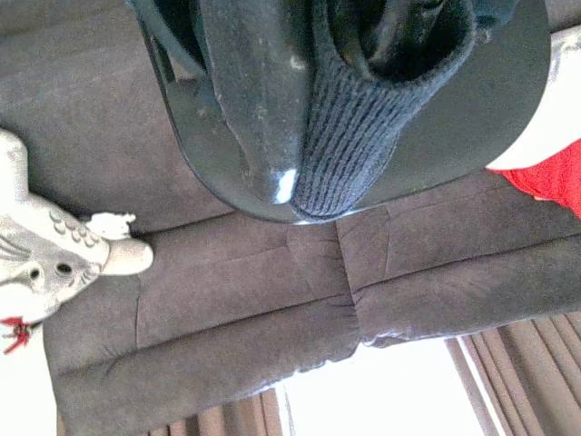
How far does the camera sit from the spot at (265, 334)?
Estimated at 100.9 cm.
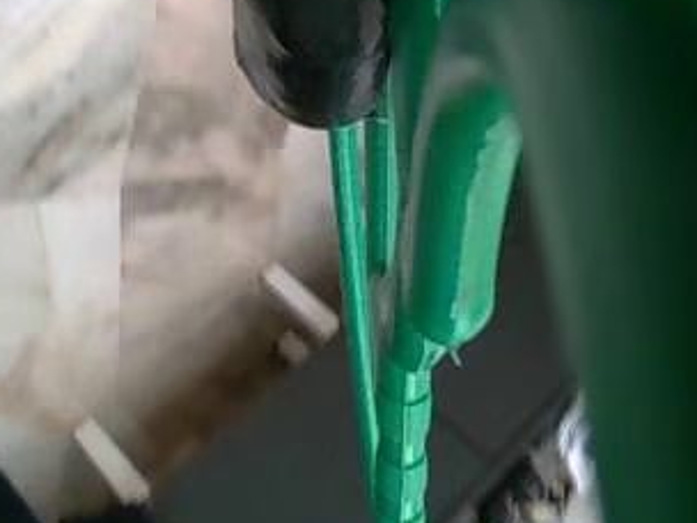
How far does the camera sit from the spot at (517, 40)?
Estimated at 5.0 cm.
